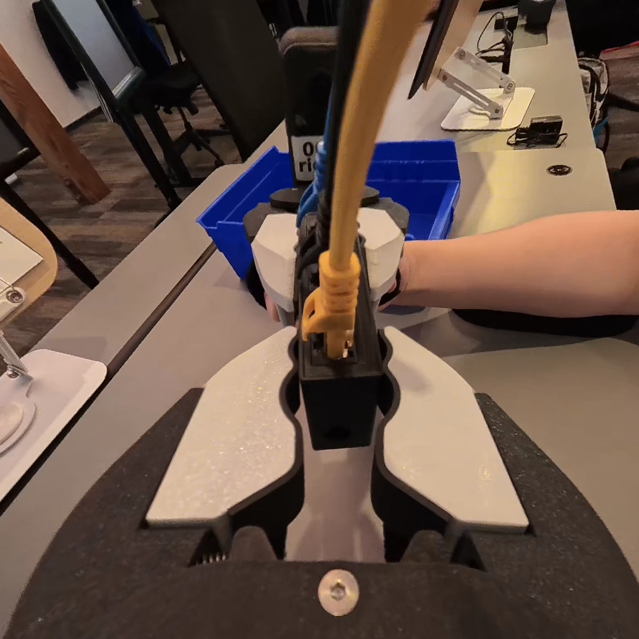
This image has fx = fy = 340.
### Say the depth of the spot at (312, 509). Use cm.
27.7 centimeters

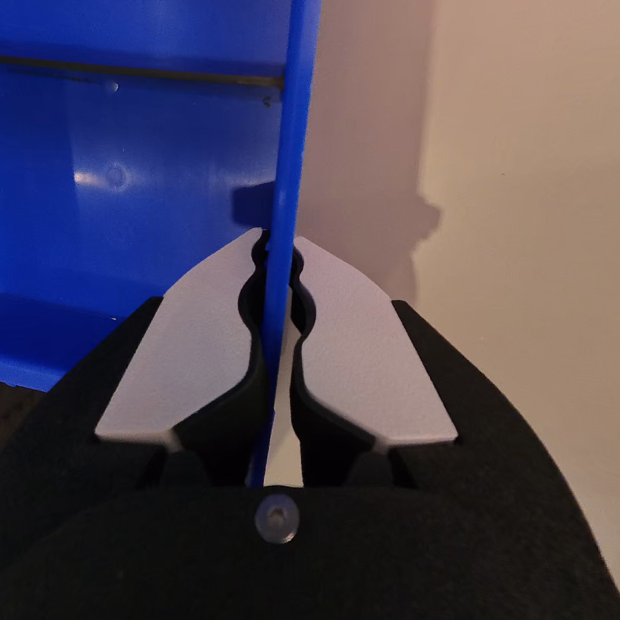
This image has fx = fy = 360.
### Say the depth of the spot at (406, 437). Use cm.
6.8 centimeters

